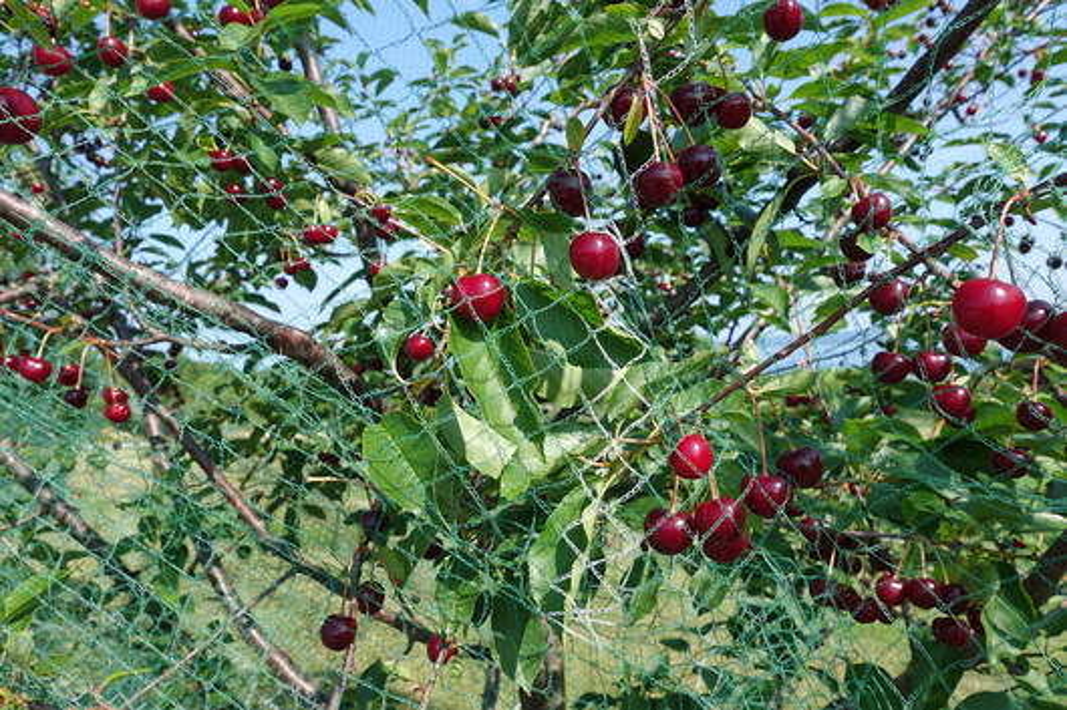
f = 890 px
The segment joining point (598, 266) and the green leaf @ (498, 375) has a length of 5.1 centimeters.
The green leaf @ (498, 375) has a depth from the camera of 30.9 centimeters.
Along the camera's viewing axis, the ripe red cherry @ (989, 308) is 28.9 centimeters out.
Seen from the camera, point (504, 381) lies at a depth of 31.0 centimeters.
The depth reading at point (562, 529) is 31.1 centimeters.
